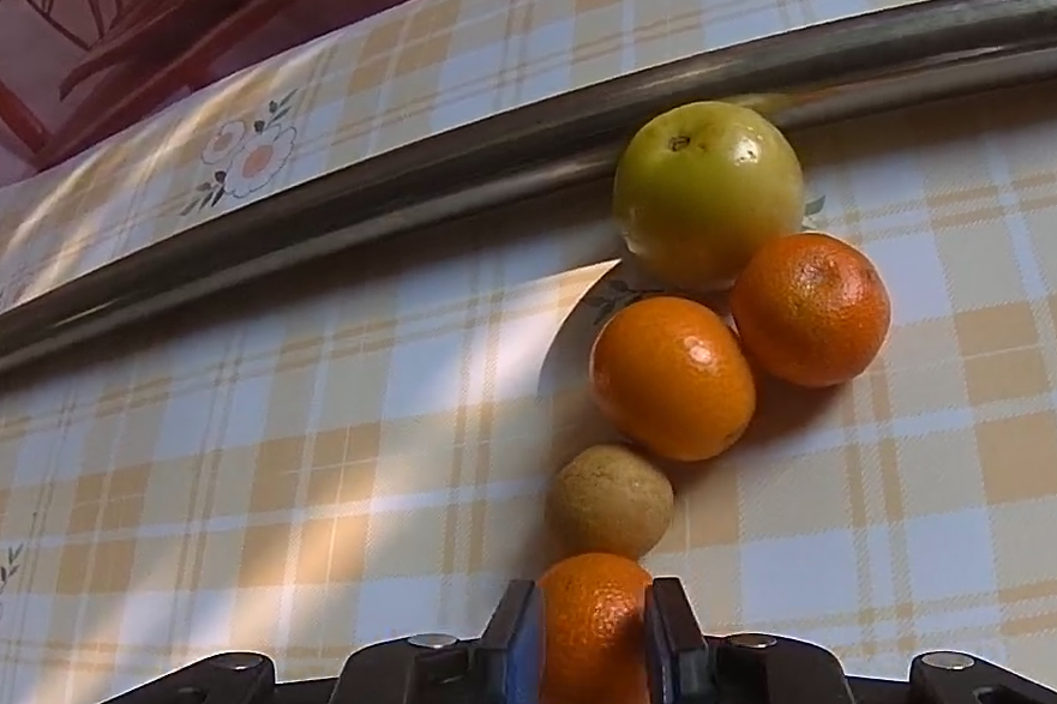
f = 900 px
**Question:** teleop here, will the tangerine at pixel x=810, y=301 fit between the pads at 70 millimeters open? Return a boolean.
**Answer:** true

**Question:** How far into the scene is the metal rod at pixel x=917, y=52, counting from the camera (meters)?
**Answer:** approx. 0.213 meters

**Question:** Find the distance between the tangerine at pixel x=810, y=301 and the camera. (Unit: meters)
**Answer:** approx. 0.189 meters

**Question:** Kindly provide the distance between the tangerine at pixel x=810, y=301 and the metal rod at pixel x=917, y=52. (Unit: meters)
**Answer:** approx. 0.083 meters

